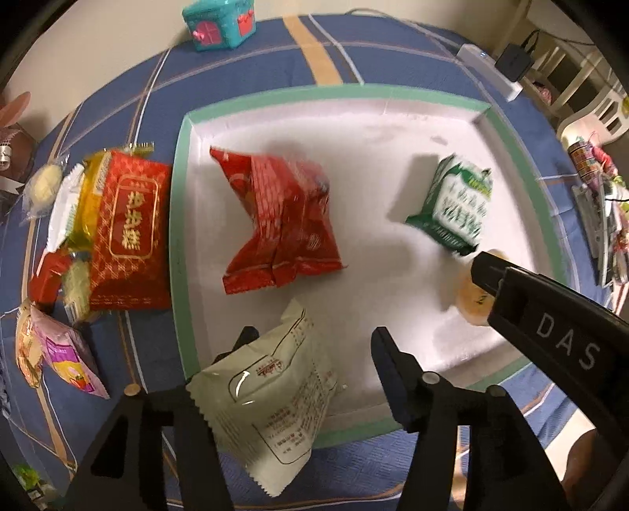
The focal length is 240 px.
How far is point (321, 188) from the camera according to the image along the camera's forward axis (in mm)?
123

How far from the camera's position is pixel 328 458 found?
124 millimetres

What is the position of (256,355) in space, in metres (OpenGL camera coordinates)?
(-0.020, -0.030, -0.080)

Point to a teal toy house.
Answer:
[220, 23]

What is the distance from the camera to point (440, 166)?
0.16 meters

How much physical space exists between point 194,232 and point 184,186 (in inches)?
1.30

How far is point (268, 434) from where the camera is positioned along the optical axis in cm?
6.7

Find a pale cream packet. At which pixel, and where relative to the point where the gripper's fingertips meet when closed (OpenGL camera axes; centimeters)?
[271,405], offset (-1.4, -1.1, 5.8)

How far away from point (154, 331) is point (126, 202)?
0.09m

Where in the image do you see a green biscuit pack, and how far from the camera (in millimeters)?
[456,208], 130 millimeters

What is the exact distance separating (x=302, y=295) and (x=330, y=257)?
0.03m

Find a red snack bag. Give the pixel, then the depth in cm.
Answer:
(279, 219), 10.8 cm

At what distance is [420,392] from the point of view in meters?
0.07

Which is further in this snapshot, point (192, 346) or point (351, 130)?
point (351, 130)

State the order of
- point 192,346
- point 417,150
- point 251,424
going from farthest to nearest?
point 417,150 → point 192,346 → point 251,424

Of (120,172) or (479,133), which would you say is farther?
(479,133)

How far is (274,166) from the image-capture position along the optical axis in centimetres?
11.3

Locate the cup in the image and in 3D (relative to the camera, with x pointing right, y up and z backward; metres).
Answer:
(471,302), at (0.101, -0.021, -0.130)

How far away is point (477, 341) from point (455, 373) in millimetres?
29

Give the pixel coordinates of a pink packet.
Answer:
[66, 358]

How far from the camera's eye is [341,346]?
140mm

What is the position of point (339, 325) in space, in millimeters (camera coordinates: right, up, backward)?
(16, -33, -142)

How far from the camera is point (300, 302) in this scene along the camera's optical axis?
0.14 metres
